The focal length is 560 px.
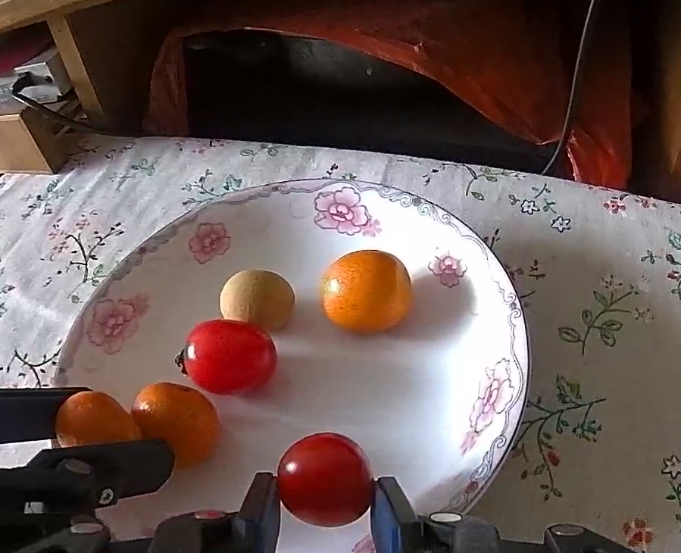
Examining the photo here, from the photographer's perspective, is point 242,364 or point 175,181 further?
point 175,181

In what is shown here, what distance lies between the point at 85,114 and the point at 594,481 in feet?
1.327

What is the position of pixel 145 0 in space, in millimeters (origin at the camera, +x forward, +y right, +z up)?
(378, -145, 216)

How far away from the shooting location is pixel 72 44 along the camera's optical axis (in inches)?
13.41

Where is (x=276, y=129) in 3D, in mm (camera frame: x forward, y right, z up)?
(388, -44, 104)

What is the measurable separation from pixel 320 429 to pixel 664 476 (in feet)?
0.425

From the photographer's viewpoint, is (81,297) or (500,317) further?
(81,297)

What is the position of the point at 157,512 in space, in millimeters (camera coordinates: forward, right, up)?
(179, -65, -82)

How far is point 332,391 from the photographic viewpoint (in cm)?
21.2

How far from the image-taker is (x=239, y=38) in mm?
378

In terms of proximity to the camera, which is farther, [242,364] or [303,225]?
[303,225]

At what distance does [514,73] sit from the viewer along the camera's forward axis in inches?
13.54

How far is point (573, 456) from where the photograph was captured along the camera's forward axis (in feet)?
0.600

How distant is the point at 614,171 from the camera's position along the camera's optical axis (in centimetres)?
33.3

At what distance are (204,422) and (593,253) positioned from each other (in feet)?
0.604

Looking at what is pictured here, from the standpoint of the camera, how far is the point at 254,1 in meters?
0.381

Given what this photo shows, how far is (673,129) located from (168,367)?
351 millimetres

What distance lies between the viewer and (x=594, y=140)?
34.8 centimetres

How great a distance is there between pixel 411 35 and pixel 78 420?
28.3 centimetres

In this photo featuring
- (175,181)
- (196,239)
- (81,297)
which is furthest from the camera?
(175,181)

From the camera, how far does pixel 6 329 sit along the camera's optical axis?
0.885ft

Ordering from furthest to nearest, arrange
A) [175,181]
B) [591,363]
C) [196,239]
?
[175,181], [196,239], [591,363]

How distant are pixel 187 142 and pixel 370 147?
12.0 cm
